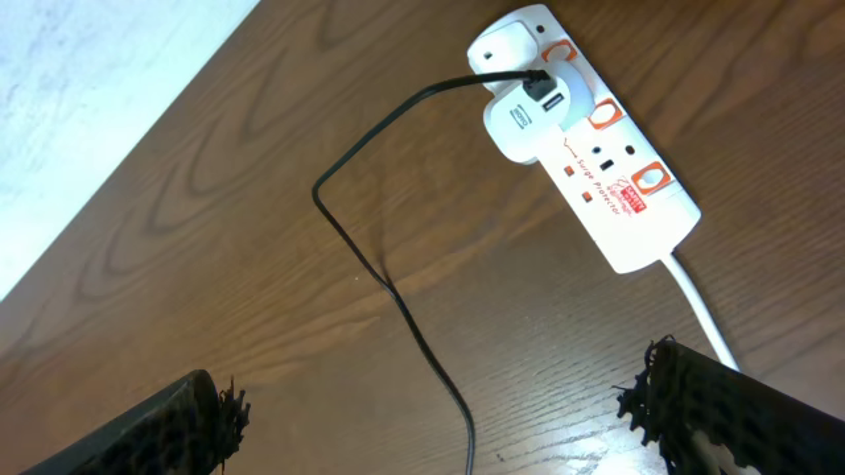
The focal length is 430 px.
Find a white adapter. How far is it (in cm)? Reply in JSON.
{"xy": [561, 124], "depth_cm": 27.7}
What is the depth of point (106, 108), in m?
0.48
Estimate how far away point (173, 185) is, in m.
0.51
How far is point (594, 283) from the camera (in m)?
0.32
